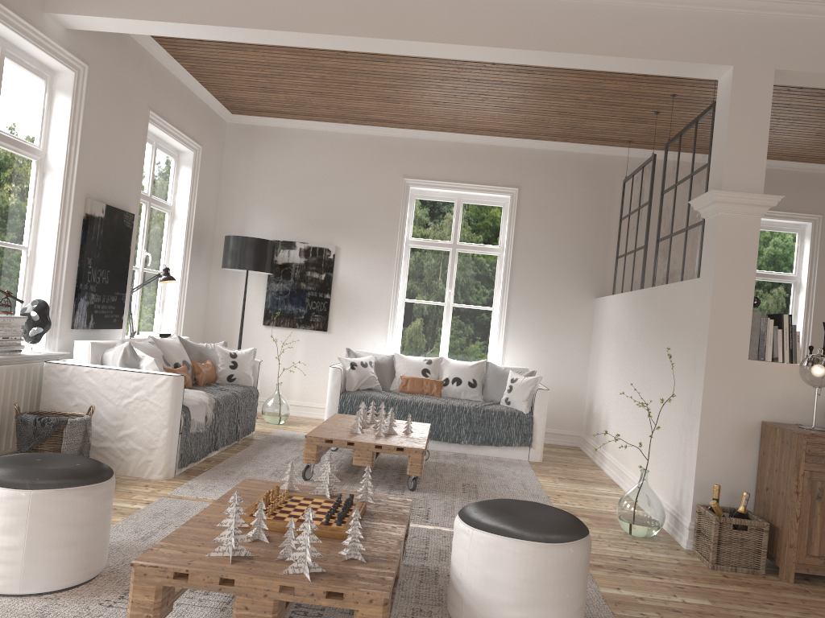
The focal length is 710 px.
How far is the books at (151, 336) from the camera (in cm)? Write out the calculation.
Edge pixels: (135, 336), (170, 336)
Physical size: about 31.9 cm
Size in pixels = 170 - 135 = 35 px
Distance = focal length * physical size / size in pixels = 710 * 31.9 / 35 = 647.1 cm
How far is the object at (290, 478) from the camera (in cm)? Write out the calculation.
Edge pixels: (291, 460), (298, 492)
Physical size: about 14.5 cm
Size in pixels = sqrt((298 - 291)^2 + (492 - 460)^2) = 33 px
Distance = focal length * physical size / size in pixels = 710 * 14.5 / 33 = 312.0 cm
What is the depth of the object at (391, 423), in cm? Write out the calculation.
Edge pixels: (391, 407), (396, 434)
Physical size: about 19.8 cm
Size in pixels = sqrt((396 - 391)^2 + (434 - 407)^2) = 27 px
Distance = focal length * physical size / size in pixels = 710 * 19.8 / 27 = 520.7 cm
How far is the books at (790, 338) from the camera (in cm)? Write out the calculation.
Edge pixels: (789, 314), (789, 363)
Physical size: about 27.8 cm
Size in pixels = 363 - 314 = 49 px
Distance = focal length * physical size / size in pixels = 710 * 27.8 / 49 = 402.8 cm
